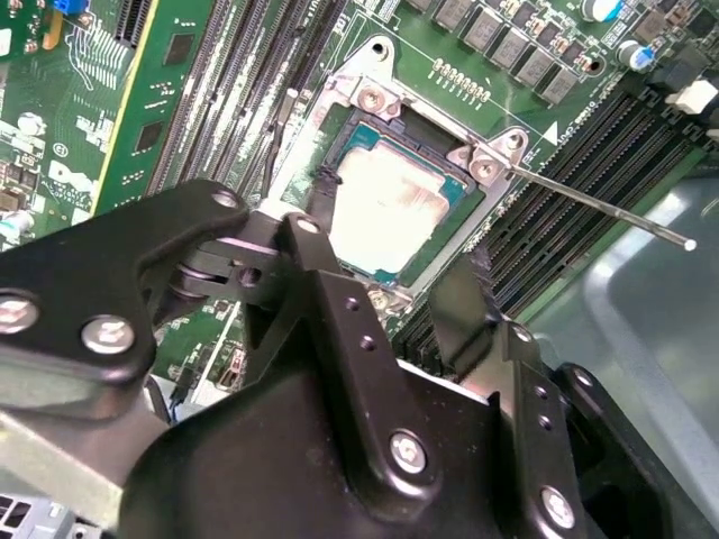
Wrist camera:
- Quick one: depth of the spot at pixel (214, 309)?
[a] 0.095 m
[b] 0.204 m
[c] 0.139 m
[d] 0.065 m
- b
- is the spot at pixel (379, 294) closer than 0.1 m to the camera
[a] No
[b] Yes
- a
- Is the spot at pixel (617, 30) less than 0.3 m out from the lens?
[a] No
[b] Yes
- b
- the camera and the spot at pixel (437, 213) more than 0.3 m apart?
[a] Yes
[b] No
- b
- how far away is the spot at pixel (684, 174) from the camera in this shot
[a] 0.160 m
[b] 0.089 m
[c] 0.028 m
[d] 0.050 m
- a
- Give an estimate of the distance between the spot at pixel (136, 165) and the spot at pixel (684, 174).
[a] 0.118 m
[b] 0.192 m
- b
